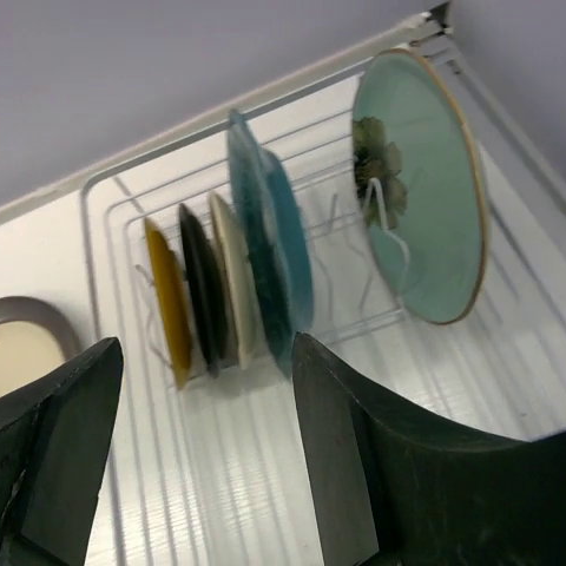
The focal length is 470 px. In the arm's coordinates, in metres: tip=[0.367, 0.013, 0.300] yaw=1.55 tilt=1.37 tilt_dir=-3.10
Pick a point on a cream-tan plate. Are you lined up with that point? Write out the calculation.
Cream-tan plate: pixel (232, 277)
Going straight down, the gripper lands at: (318, 457)
Offset right in the picture: about -0.030 m
Offset up in the picture: about 0.101 m
Picture right, in the arm's axes = (cos(yaw), sin(yaw)) = (cos(1.55), sin(1.55)) = (0.021, 1.000)
Picture up, in the arm's axes = (-sin(yaw), cos(yaw)) = (-1.000, 0.021)
Move = offset right * picture right + offset up * picture up = -0.030 * (0.021, 1.000) + 0.101 * (-1.000, 0.021) = (-0.102, -0.028) m
Target = tip + move = (0.367, 0.013) + (-0.102, -0.028) = (0.265, -0.015) m
Distance to move = sqrt((-0.102)^2 + (-0.028)^2) = 0.106 m
Lined up (within 0.02 m)? 0.106 >= 0.02, so no
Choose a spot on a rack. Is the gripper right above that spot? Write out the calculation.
Rack: pixel (232, 472)
Going straight down, the gripper lands at: (318, 457)
Offset right in the picture: about -0.074 m
Offset up in the picture: about -0.008 m
Picture right, in the arm's axes = (cos(yaw), sin(yaw)) = (cos(1.55), sin(1.55)) = (0.021, 1.000)
Picture up, in the arm's axes = (-sin(yaw), cos(yaw)) = (-1.000, 0.021)
Move = offset right * picture right + offset up * picture up = -0.074 * (0.021, 1.000) + (-0.008) * (-1.000, 0.021) = (0.006, -0.074) m
Target = tip + move = (0.367, 0.013) + (0.006, -0.074) = (0.373, -0.061) m
Distance to move = sqrt(0.006^2 + (-0.074)^2) = 0.074 m
Lined up (within 0.02 m)? 0.074 >= 0.02, so no
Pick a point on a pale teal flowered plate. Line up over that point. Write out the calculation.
Pale teal flowered plate: pixel (421, 189)
Going straight down, the gripper lands at: (318, 457)
Offset right in the picture: about 0.107 m
Offset up in the picture: about 0.166 m
Picture right, in the arm's axes = (cos(yaw), sin(yaw)) = (cos(1.55), sin(1.55)) = (0.021, 1.000)
Picture up, in the arm's axes = (-sin(yaw), cos(yaw)) = (-1.000, 0.021)
Move = offset right * picture right + offset up * picture up = 0.107 * (0.021, 1.000) + 0.166 * (-1.000, 0.021) = (-0.164, 0.110) m
Target = tip + move = (0.367, 0.013) + (-0.164, 0.110) = (0.203, 0.123) m
Distance to move = sqrt((-0.164)^2 + 0.110^2) = 0.197 m
Lined up to begin with (within 0.02 m)? 0.197 >= 0.02, so no
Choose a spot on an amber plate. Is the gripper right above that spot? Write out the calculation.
Amber plate: pixel (169, 302)
Going straight down, the gripper lands at: (318, 457)
Offset right in the picture: about -0.081 m
Offset up in the picture: about 0.095 m
Picture right, in the arm's axes = (cos(yaw), sin(yaw)) = (cos(1.55), sin(1.55)) = (0.021, 1.000)
Picture up, in the arm's axes = (-sin(yaw), cos(yaw)) = (-1.000, 0.021)
Move = offset right * picture right + offset up * picture up = -0.081 * (0.021, 1.000) + 0.095 * (-1.000, 0.021) = (-0.097, -0.079) m
Target = tip + move = (0.367, 0.013) + (-0.097, -0.079) = (0.270, -0.066) m
Distance to move = sqrt((-0.097)^2 + (-0.079)^2) = 0.125 m
Lined up (within 0.02 m)? 0.125 >= 0.02, so no
